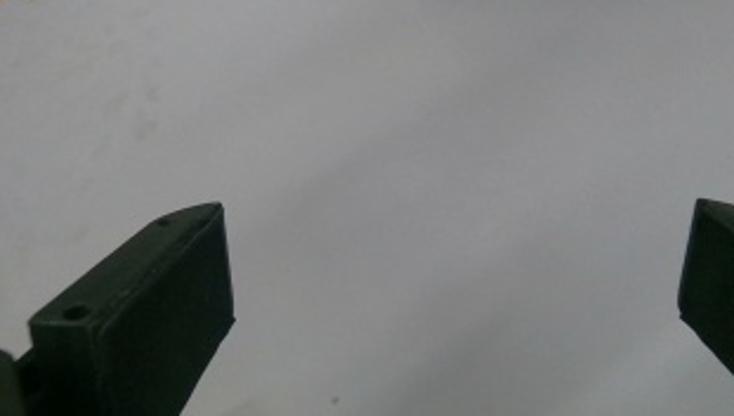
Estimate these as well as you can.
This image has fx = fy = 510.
[request] Estimate depth: the spot at pixel column 256, row 289.
[reply] 18.8 centimetres
[request] Find the distance between the spot at pixel column 31, row 5 and the camera.
[reply] 33.0 centimetres
[request] Does the spot at pixel column 182, row 117 fall at a range of less than 10 centimetres from the camera? Yes or no?
[reply] no
[request] Tell me which of the spot at pixel column 388, row 43 and the spot at pixel column 600, row 391 sits nearer to the lens.
[reply] the spot at pixel column 600, row 391
[request] So how far away from us is the spot at pixel column 15, row 29 in this picture?
[reply] 32.2 centimetres
